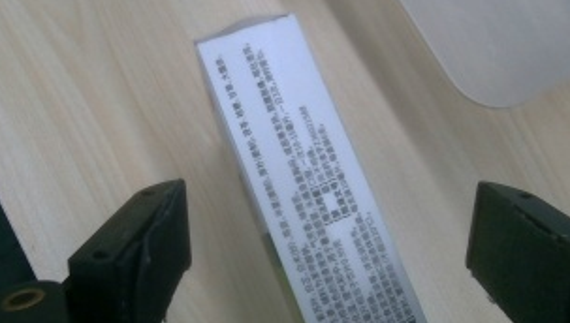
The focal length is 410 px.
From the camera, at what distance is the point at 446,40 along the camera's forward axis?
216 mm

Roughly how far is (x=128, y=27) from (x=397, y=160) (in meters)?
0.148

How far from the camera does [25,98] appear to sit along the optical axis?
0.194 meters

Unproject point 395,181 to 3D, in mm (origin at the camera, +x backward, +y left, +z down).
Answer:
(-200, -55, 10)

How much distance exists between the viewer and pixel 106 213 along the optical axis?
187 mm

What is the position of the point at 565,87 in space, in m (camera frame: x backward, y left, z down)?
(-0.218, -0.151, -0.040)

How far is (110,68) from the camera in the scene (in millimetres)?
200

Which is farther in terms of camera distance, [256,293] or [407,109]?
[407,109]

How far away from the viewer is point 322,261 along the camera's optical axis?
101 millimetres

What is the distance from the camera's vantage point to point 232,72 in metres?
0.110

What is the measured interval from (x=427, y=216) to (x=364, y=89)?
0.234 feet

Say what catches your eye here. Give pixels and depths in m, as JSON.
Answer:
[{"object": "light wood-grain table", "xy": [81, 72], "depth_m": 0.199}]

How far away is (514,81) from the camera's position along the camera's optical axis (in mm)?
215

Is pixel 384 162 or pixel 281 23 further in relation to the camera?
pixel 384 162

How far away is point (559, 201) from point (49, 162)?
251 millimetres

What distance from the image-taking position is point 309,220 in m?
0.103

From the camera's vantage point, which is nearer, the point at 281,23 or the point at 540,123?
the point at 281,23

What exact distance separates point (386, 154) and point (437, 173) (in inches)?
1.08
